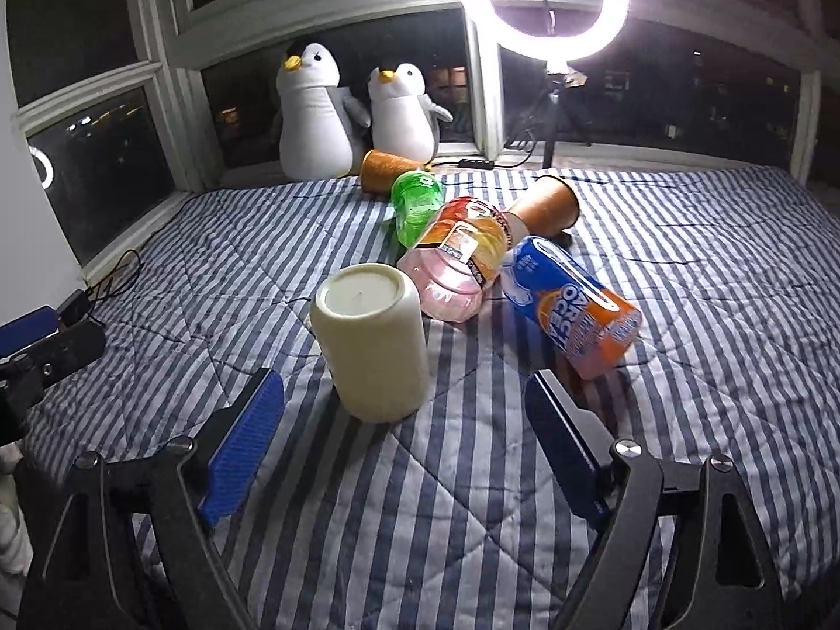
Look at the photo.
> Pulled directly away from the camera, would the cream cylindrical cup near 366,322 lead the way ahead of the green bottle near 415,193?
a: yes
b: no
b
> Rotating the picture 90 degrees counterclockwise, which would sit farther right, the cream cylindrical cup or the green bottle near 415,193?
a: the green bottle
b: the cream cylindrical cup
b
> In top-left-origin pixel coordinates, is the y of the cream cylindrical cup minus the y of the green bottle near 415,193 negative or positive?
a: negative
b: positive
b
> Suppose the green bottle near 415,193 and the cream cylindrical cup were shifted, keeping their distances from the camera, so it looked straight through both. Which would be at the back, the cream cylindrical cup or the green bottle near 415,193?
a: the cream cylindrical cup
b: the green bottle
b
